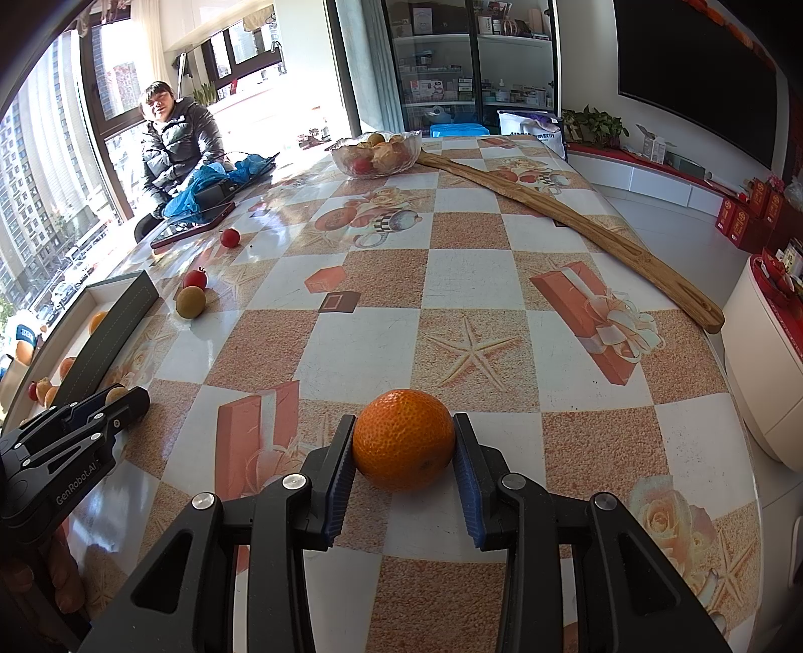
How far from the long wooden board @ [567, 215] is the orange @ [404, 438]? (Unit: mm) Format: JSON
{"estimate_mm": 232}

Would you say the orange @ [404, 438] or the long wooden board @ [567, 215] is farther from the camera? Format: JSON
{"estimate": "long wooden board"}

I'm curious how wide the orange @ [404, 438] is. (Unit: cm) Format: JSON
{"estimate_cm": 3.4}

